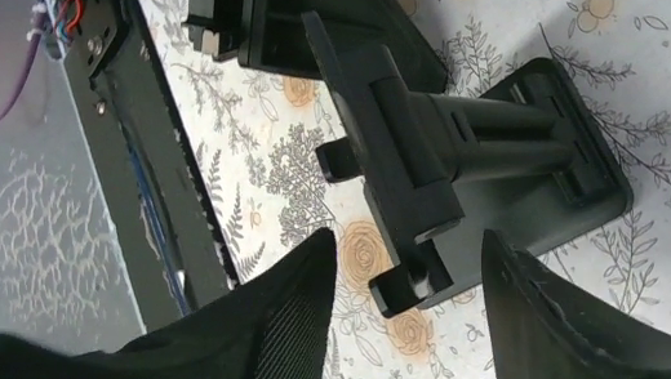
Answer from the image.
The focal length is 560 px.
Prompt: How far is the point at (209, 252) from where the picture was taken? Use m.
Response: 0.392 metres

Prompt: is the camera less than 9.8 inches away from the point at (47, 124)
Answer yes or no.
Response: no

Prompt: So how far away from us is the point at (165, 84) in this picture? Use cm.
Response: 42.5 centimetres

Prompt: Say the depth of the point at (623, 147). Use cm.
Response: 19.5 centimetres

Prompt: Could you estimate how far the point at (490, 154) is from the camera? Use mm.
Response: 160 millimetres

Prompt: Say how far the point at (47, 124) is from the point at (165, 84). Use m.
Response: 0.211 metres

